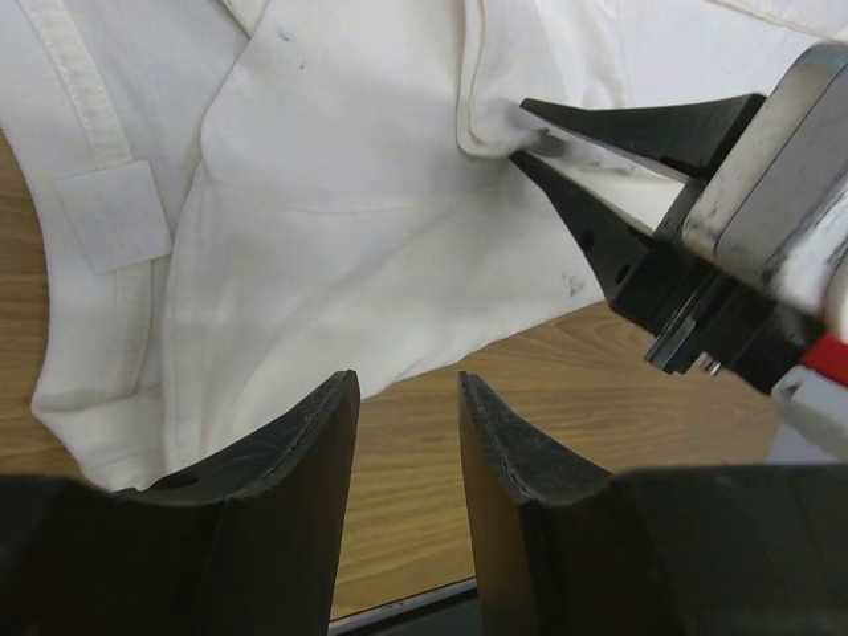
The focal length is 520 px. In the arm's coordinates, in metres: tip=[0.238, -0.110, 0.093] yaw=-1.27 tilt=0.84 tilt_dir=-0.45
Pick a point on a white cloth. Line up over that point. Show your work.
White cloth: pixel (349, 232)
Where the gripper would land: (300, 322)
Gap right in the picture ≈ 0.023 m
Gap up in the picture ≈ 0.034 m
Picture right, in the arm's axes = (cos(yaw), sin(yaw)) = (cos(-1.27), sin(-1.27)) = (0.296, -0.955)
Picture up, in the arm's axes = (-sin(yaw), cos(yaw)) = (0.955, 0.296)
Move = gap right × picture right + gap up × picture up = 0.023 × (0.296, -0.955) + 0.034 × (0.955, 0.296) = (0.039, -0.012) m
Goal = tip + move = (0.238, -0.110) + (0.039, -0.012) = (0.277, -0.122) m
Distance to move = √(0.039² + (-0.012)²) = 0.041 m
Lined up to begin with (within 0.02 m)? 0.041 ≥ 0.02, so no
